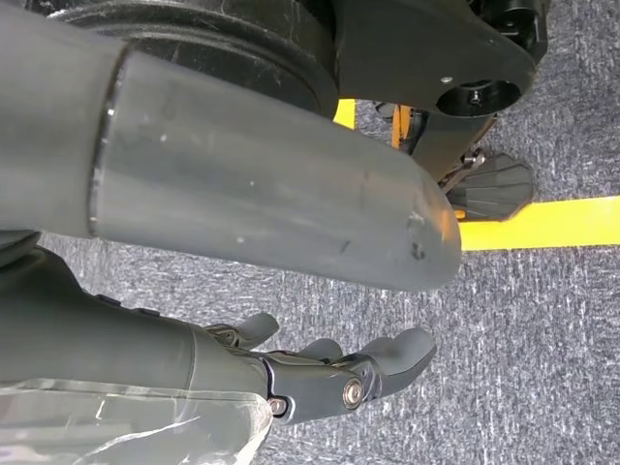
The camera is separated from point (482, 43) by 20 cm.
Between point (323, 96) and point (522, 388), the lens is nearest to point (323, 96).
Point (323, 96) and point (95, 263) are 101 cm apart.
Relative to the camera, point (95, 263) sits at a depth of 103 cm.
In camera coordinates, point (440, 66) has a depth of 22 cm.
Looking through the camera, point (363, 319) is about 63 cm away.
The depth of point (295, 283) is 71 cm.
